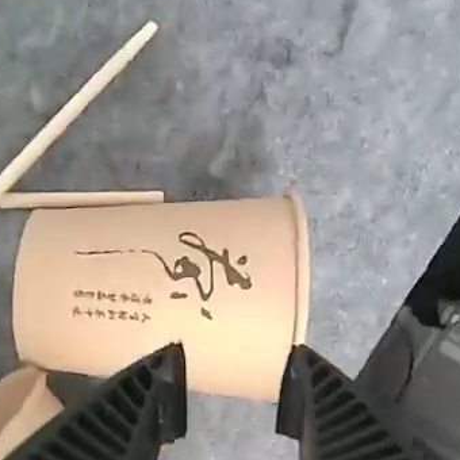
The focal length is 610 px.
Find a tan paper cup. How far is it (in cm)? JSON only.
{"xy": [114, 283], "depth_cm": 18.1}
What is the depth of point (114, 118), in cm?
23.6
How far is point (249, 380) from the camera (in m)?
0.185
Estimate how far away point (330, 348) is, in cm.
25.6
